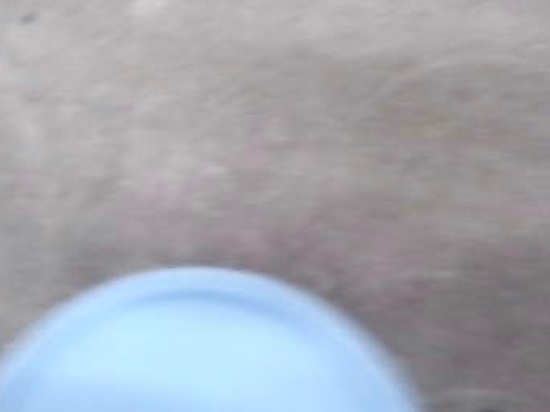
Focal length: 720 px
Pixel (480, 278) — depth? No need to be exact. 20 centimetres
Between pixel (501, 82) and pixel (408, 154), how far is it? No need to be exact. 4 centimetres
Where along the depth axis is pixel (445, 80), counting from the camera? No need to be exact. 22 centimetres
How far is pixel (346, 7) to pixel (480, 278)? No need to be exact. 10 centimetres
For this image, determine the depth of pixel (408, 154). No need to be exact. 21 centimetres
